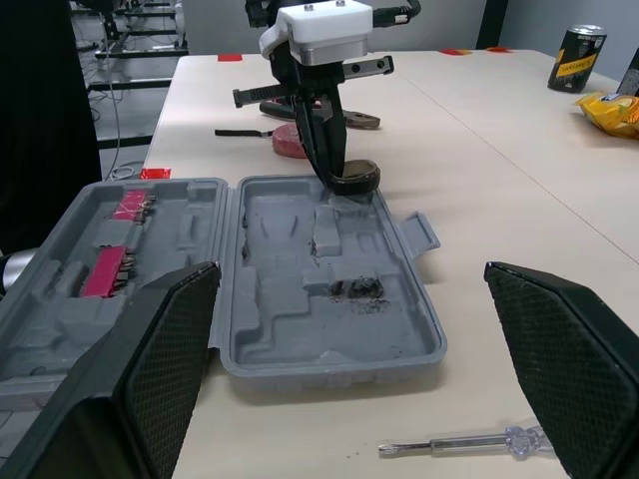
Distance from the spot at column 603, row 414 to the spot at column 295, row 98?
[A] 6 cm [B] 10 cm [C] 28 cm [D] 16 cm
C
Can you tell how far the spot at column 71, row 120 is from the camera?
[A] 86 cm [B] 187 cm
A
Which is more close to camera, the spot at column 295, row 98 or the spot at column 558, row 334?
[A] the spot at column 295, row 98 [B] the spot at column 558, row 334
B
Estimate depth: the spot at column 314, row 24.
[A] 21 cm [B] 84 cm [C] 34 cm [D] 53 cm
A
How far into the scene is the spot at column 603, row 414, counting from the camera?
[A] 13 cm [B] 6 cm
B
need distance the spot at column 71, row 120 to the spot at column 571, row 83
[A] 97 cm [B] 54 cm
A
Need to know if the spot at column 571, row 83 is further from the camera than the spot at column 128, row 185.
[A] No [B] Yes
B
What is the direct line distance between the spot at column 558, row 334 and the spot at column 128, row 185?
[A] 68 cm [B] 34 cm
B
